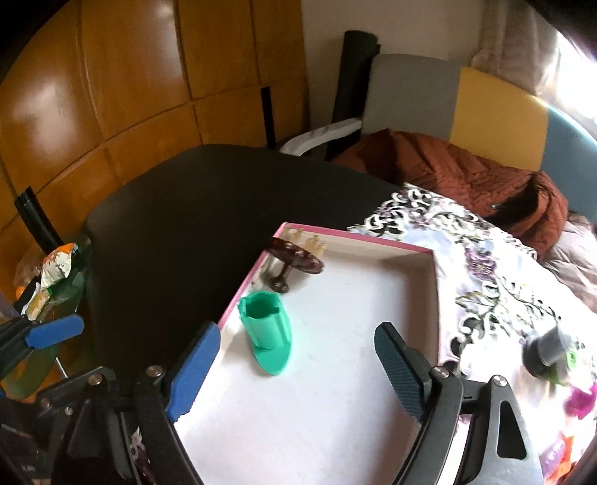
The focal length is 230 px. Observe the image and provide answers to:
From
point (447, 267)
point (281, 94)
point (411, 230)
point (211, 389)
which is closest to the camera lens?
point (211, 389)

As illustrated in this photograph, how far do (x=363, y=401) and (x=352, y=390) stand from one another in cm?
1.4

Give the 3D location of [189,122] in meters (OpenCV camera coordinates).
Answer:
(-0.426, -0.551, 0.715)

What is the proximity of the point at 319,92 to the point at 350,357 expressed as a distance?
4.584 feet

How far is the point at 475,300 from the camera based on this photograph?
209 millimetres

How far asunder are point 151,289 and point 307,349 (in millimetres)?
213

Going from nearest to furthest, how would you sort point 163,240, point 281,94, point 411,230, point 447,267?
point 447,267, point 411,230, point 163,240, point 281,94

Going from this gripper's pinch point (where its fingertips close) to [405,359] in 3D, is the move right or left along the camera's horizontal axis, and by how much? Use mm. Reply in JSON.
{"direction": "right", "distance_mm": 42}

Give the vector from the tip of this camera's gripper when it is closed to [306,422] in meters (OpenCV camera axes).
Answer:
(0.007, 0.091, 0.020)

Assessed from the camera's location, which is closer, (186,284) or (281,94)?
(186,284)

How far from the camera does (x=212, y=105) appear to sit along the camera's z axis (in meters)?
0.745

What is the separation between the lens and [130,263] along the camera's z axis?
29.6cm

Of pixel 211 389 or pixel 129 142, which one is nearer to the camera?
pixel 211 389

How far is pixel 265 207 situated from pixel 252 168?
0.574ft

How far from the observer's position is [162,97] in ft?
1.864

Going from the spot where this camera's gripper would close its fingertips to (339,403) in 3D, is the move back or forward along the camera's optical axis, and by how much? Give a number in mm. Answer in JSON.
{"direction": "forward", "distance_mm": 29}

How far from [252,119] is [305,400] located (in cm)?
113.2

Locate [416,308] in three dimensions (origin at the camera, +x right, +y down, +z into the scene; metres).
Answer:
(0.122, 0.048, 0.210)

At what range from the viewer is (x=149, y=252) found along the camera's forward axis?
0.310m

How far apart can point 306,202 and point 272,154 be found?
24.8cm

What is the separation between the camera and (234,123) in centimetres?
87.9

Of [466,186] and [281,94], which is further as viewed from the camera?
[281,94]

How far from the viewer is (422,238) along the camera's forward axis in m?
0.283

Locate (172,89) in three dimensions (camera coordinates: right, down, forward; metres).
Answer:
(-0.462, -0.638, 0.580)

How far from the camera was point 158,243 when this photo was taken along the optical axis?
0.322 m

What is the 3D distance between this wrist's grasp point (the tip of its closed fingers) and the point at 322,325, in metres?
0.088

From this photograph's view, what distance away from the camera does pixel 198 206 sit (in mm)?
382
